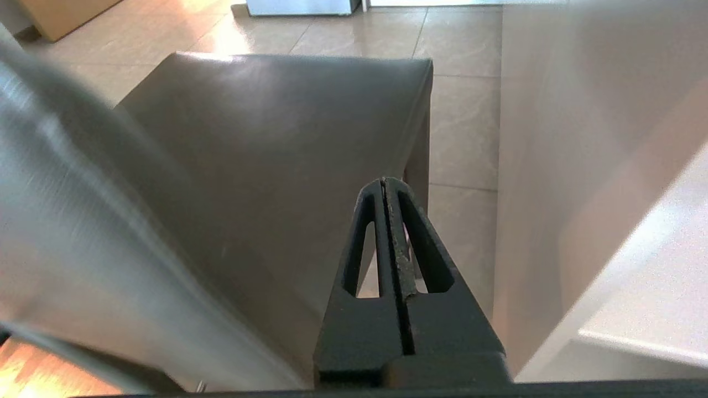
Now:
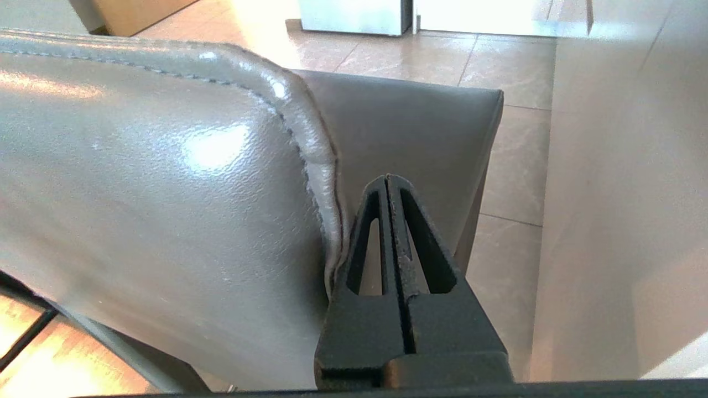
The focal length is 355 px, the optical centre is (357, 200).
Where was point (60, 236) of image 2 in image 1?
out of view
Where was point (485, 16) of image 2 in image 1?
out of view
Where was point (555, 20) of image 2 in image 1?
out of view
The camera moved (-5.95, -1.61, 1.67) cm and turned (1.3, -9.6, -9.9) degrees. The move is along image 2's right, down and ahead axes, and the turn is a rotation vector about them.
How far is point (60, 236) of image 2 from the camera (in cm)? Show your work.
Same point in image 1: out of view, so can't triangulate
Estimated depth ≈ 14.9 cm
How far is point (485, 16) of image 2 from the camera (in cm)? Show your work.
Same point in image 1: out of view, so can't triangulate
Estimated depth ≈ 180.5 cm
